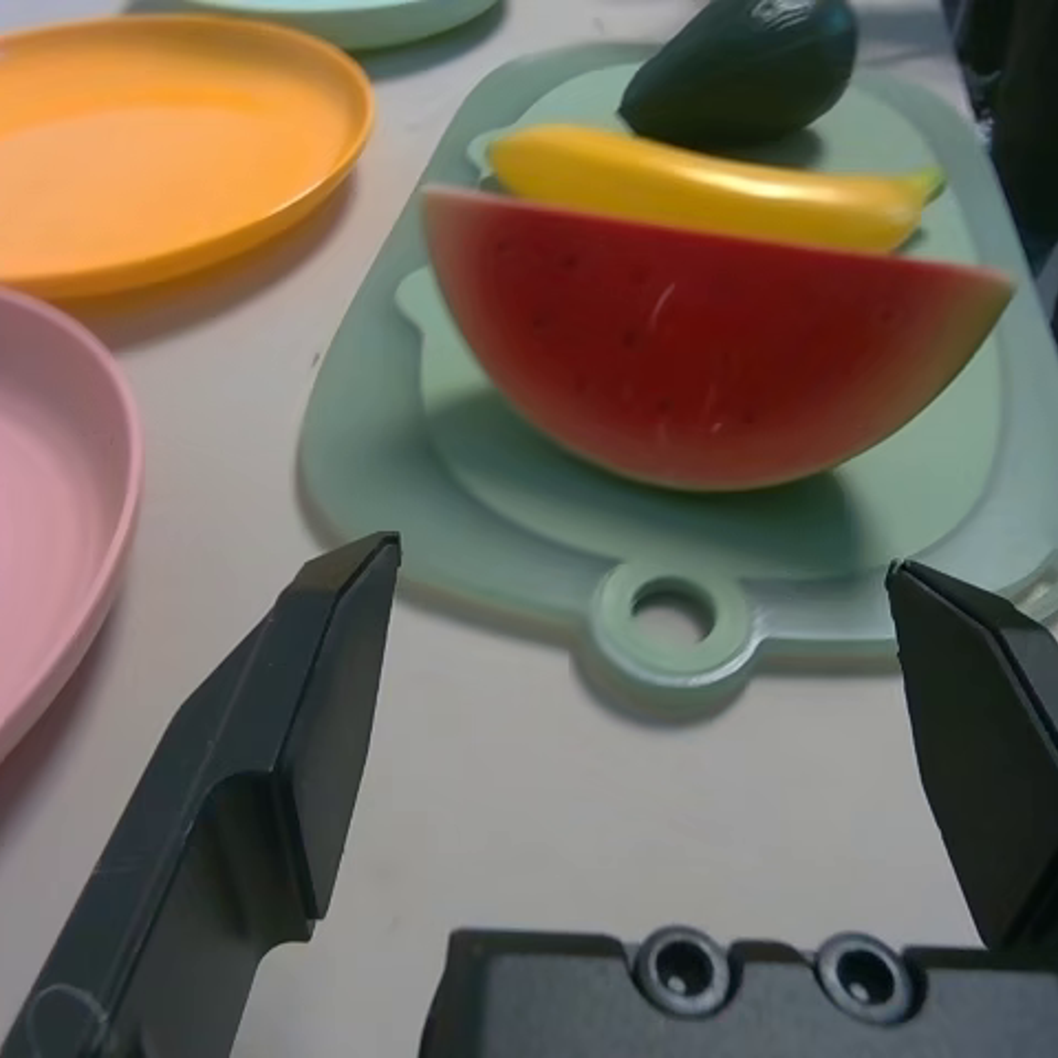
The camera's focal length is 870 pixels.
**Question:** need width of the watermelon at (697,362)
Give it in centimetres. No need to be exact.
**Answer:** 6 cm

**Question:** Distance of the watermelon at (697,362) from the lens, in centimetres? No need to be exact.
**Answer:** 20 cm

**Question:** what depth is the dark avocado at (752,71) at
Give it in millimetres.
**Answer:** 327 mm

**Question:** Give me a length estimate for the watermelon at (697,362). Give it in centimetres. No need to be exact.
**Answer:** 12 cm

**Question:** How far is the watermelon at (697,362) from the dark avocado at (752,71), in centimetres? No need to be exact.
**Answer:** 19 cm

